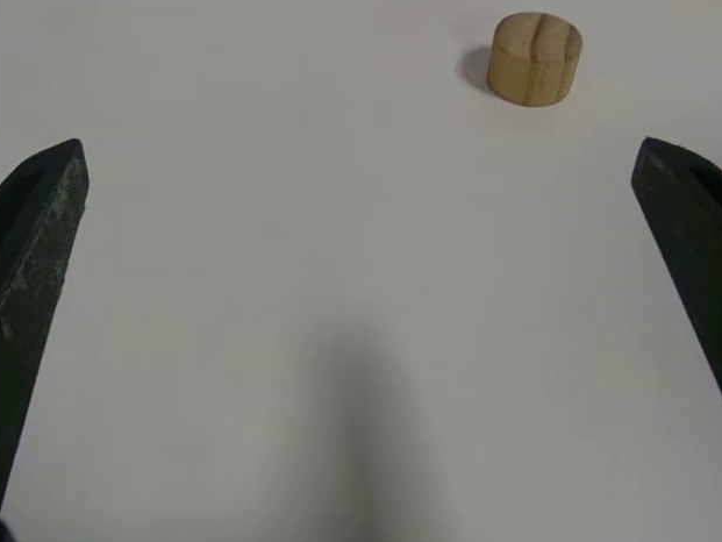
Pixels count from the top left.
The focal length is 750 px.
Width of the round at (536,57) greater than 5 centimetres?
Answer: No.
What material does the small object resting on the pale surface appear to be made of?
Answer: It appears to be made of wood.
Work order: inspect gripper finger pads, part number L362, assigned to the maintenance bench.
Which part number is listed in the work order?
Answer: Part number L362
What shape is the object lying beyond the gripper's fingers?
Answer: It is a short cylinder with a round, flat top.
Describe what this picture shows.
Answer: Two dark gripper fingers reach in from the left and right edges over a plain pale surface, with a small wooden cylinder near the top right.
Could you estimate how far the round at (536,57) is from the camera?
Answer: 26.3 centimetres.
